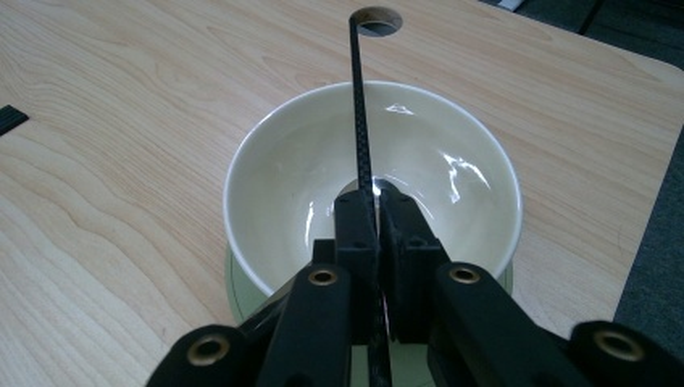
Question: Find the depth of point x=626, y=366.
Answer: around 5.2 cm

Question: Find the distance between point x=626, y=366 and point x=454, y=83.
Answer: around 25.9 cm

Question: What is the depth value of point x=454, y=83?
Answer: around 27.9 cm

Question: What distance separates point x=558, y=250 from the camera?
Answer: around 20.1 cm

Question: Tell me how far into the scene point x=478, y=34 sits, measured from the camera.
Answer: around 31.2 cm

Question: farther from camera: point x=649, y=70 than point x=376, y=165?
Answer: yes

Question: Is point x=581, y=65 at less than 50 cm from the camera?
Answer: yes

